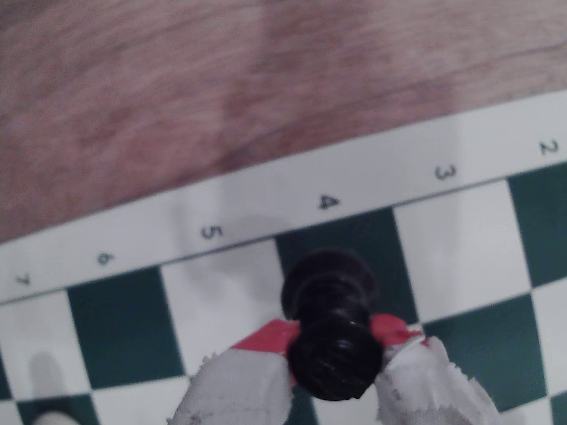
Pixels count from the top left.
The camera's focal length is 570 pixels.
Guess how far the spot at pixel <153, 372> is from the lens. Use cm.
17.4

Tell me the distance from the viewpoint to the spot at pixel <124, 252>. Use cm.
17.9

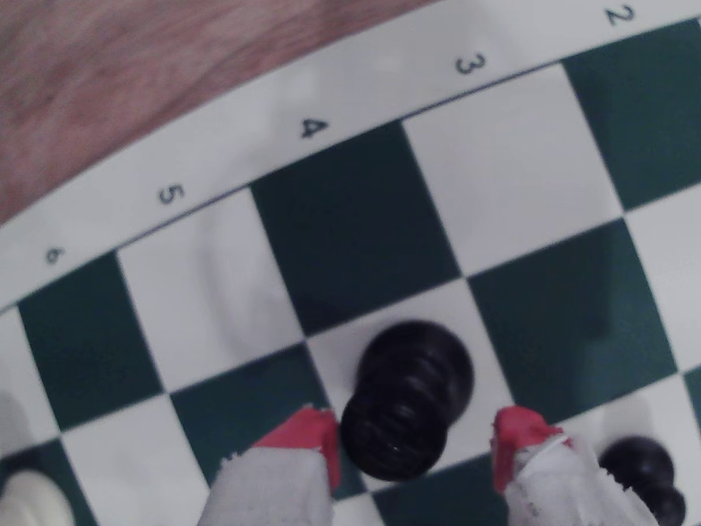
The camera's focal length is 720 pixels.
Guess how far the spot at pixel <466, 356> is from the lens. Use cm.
14.9

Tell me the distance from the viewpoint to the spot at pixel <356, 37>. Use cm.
15.7

